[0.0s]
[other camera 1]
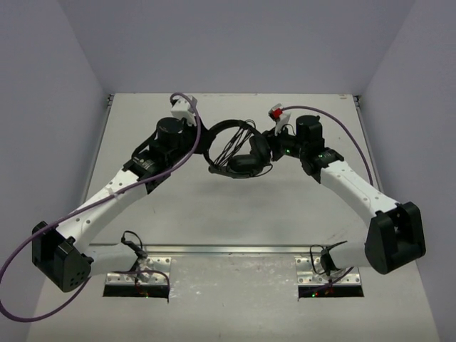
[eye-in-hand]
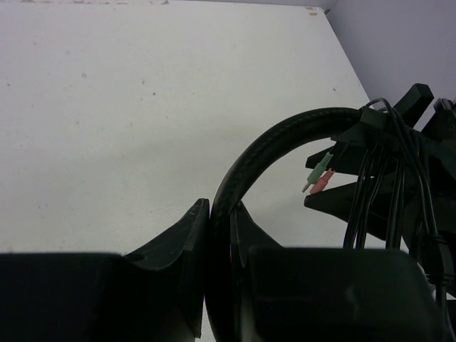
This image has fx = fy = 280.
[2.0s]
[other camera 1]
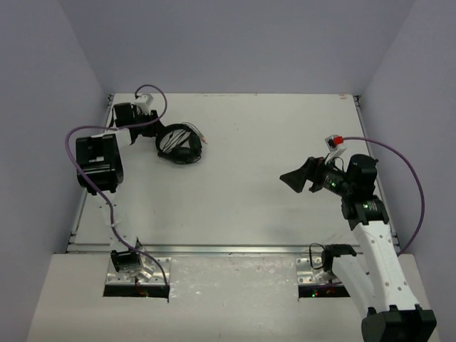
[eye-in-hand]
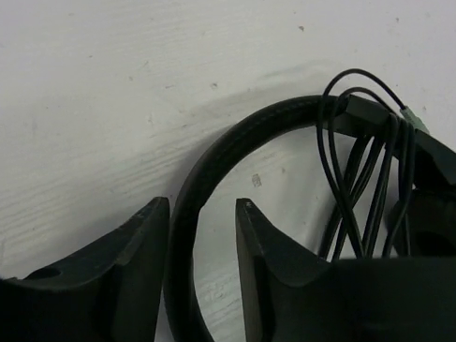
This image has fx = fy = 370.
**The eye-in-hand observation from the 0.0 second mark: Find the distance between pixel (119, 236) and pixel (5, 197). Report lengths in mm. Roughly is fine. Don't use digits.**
one hundred forty-five millimetres

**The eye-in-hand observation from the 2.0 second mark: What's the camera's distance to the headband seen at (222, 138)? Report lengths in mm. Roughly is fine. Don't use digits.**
one hundred sixty-two millimetres

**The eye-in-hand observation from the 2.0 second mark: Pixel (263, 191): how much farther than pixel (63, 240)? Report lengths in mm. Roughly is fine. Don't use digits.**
thirty-two millimetres

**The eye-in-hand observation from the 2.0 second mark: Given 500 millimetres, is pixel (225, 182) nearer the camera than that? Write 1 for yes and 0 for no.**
1

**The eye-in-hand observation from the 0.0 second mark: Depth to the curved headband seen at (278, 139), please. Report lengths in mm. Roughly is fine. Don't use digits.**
one hundred thirty-six millimetres

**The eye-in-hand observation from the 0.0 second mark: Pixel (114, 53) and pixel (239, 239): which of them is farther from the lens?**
pixel (114, 53)

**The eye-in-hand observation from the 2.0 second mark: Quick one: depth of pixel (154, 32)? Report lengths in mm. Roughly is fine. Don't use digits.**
one hundred eighty-eight millimetres

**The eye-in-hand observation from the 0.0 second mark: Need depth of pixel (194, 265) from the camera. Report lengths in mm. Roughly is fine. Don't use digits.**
ninety-one millimetres

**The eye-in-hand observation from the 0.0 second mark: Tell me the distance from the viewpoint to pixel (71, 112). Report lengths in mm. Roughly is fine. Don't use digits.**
four hundred seven millimetres

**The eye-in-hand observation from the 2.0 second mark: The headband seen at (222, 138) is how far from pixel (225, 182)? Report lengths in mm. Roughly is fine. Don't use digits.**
thirty-one millimetres

